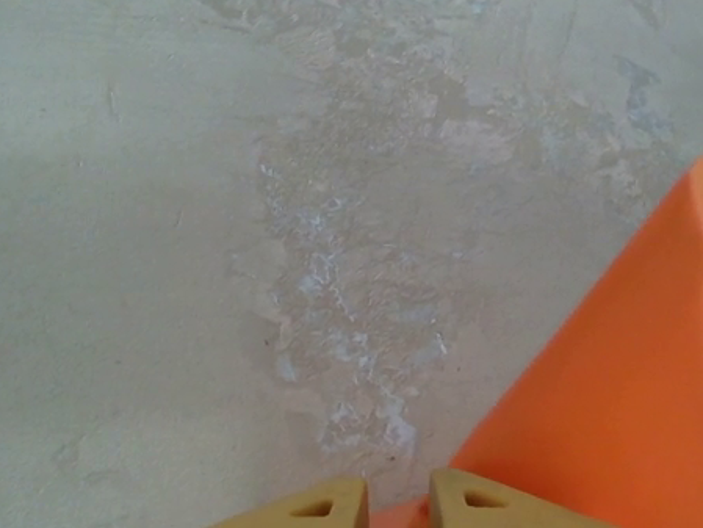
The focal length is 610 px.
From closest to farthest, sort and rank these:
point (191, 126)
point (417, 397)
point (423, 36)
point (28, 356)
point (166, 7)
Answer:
point (28, 356) < point (417, 397) < point (191, 126) < point (166, 7) < point (423, 36)

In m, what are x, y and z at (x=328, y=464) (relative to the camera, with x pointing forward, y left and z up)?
(0.240, 0.009, -0.079)

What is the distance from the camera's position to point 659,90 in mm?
380

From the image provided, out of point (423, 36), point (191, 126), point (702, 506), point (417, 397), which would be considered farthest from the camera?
point (423, 36)

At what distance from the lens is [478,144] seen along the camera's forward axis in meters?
0.32

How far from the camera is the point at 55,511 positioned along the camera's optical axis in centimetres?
21.2

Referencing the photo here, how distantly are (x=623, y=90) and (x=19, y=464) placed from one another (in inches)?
14.56

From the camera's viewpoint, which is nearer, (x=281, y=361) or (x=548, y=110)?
(x=281, y=361)

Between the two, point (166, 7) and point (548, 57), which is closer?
point (166, 7)

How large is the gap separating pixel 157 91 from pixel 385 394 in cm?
17.2

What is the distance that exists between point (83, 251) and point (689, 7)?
0.43m

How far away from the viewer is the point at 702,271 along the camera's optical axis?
7.2 cm

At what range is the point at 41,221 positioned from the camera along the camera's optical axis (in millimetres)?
251

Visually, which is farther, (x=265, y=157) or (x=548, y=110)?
(x=548, y=110)

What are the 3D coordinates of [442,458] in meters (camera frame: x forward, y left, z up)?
(0.252, -0.038, -0.081)

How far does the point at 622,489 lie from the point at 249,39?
0.29 metres

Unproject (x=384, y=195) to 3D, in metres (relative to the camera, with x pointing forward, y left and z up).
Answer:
(0.296, -0.016, 0.033)

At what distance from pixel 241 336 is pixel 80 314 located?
0.06 m

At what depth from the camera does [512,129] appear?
33.4 centimetres

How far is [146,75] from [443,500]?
26.3 centimetres

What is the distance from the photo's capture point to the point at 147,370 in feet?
0.78

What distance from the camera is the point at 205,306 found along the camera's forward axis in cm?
25.3

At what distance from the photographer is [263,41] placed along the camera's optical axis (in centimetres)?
31.4
